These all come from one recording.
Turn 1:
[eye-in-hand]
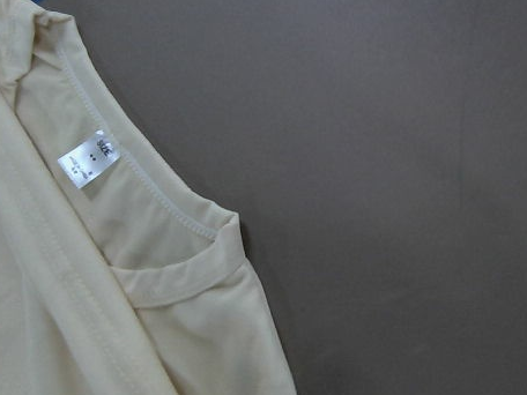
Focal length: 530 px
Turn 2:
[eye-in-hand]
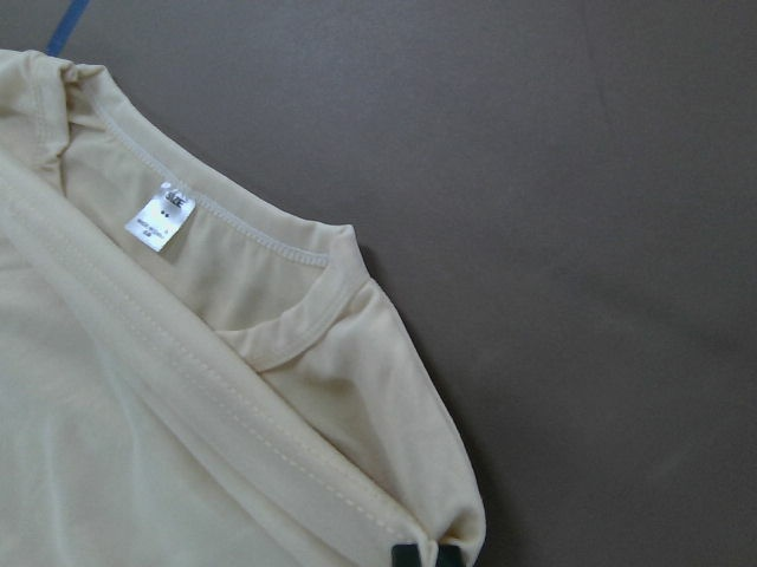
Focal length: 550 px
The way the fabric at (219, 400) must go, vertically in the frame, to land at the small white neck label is up.
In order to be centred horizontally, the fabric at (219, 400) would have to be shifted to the right.
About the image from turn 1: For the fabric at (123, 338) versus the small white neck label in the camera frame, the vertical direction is down.
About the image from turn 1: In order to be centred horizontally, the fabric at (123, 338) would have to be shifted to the right.
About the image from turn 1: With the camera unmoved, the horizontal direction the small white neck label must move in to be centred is right.
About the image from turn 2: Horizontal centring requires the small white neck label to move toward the right.
